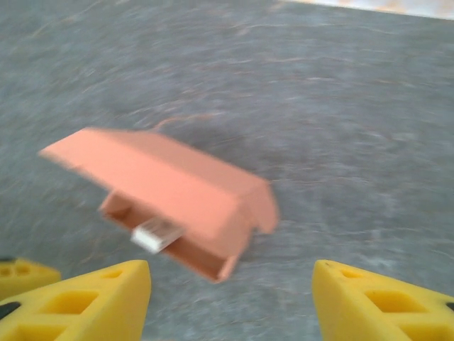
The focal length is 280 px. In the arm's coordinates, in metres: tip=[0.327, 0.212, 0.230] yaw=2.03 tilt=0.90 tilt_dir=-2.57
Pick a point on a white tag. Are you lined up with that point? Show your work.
White tag: pixel (154, 234)
Spot straight below the gripper: (257, 289)
Gap right in the picture ≈ -0.096 m
Gap up in the picture ≈ 0.049 m
Picture right, in the arm's axes = (cos(yaw), sin(yaw)) = (cos(2.03), sin(2.03)) = (-0.443, 0.896)
Picture up, in the arm's axes = (-sin(yaw), cos(yaw)) = (-0.896, -0.443)
Move = gap right × picture right + gap up × picture up = -0.096 × (-0.443, 0.896) + 0.049 × (-0.896, -0.443) = (-0.001, -0.108) m
Goal = tip + move = (0.327, 0.212) + (-0.001, -0.108) = (0.326, 0.104) m
Distance to move = √((-0.001)² + (-0.108)²) = 0.108 m
Lined up (within 0.02 m)? 0.108 ≥ 0.02, so no
